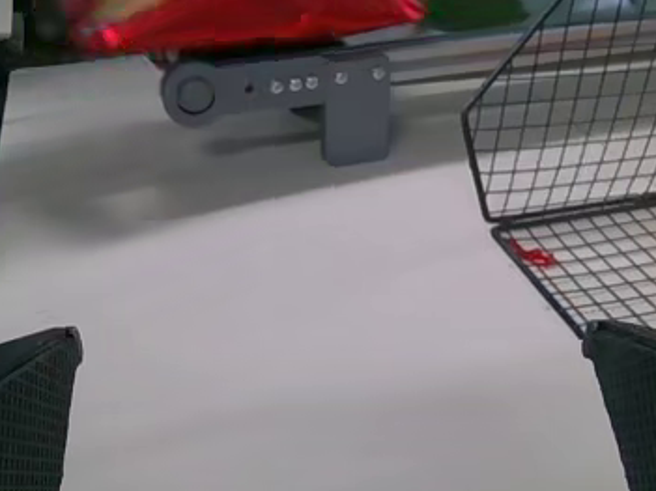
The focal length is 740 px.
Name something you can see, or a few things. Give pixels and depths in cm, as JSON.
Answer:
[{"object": "bag", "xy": [236, 0], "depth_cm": 41.2}]

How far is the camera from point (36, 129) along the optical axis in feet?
1.762

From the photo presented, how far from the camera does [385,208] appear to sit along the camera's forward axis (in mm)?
432

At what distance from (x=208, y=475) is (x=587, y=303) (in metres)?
0.197

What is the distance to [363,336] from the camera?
334mm

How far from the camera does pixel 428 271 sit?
0.379 metres

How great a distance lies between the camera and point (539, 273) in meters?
0.378

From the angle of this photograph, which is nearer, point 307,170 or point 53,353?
point 53,353

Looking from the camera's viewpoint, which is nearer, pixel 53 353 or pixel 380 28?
pixel 53 353

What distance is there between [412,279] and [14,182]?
0.268m

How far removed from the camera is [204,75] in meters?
0.419

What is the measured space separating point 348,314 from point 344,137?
0.502 ft

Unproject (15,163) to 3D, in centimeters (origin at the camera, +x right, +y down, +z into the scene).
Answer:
(-21.0, -5.6, 49.1)

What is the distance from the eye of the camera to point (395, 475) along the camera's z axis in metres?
0.266

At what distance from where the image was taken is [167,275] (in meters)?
0.377

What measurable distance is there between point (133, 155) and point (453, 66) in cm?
21.3

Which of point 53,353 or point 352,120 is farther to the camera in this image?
point 352,120

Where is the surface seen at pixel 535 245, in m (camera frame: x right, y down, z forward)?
(0.108, 0.001, 0.399)
